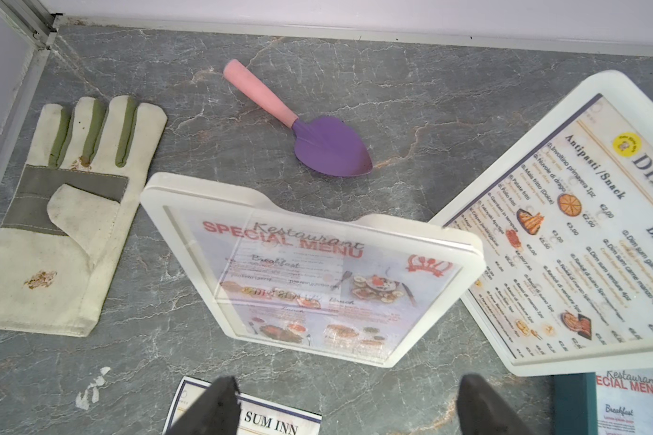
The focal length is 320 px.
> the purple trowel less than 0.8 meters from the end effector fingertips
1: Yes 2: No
1: Yes
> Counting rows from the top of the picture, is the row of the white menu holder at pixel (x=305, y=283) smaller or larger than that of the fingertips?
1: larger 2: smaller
2: smaller
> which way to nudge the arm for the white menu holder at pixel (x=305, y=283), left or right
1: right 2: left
2: left
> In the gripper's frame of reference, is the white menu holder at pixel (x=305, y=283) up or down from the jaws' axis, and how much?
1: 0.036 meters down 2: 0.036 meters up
1: 0.036 meters down
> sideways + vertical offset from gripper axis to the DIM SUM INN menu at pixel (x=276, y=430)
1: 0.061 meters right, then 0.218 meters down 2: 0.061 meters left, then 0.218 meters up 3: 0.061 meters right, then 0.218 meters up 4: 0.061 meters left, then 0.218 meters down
4: 0.061 meters left, then 0.218 meters down
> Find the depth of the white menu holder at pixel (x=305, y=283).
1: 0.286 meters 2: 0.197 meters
2: 0.197 meters
